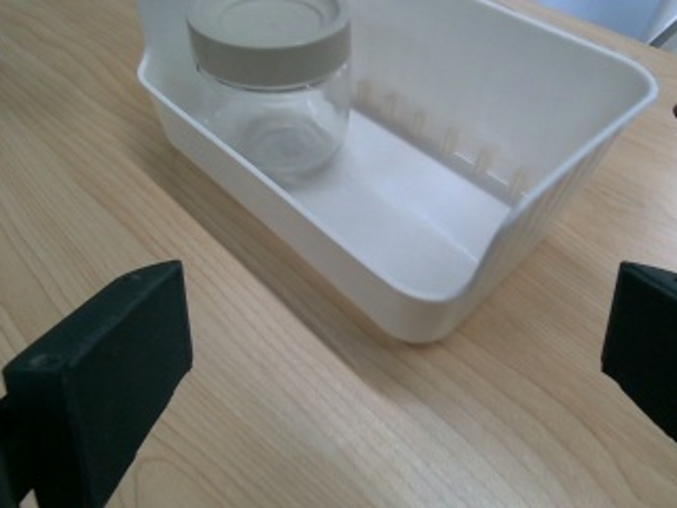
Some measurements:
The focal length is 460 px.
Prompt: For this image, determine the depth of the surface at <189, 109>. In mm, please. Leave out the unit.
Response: 296

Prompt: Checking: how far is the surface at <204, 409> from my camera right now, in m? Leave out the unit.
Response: 0.190

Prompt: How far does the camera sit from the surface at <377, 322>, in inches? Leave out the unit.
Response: 8.0

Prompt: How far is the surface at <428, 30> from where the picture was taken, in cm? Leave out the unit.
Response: 26.1

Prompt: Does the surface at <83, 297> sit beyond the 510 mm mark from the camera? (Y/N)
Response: N.

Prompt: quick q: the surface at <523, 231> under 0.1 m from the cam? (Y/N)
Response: N.

